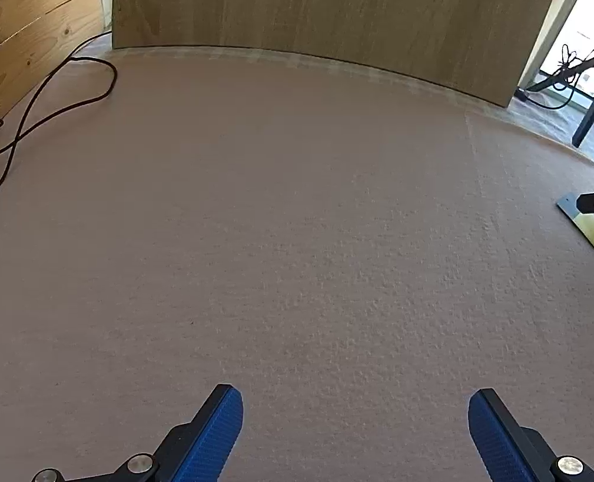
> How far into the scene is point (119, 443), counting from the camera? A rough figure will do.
152mm
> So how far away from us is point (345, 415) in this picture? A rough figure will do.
170mm
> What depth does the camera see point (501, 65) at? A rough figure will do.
361mm
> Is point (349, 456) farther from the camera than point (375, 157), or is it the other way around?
point (375, 157)
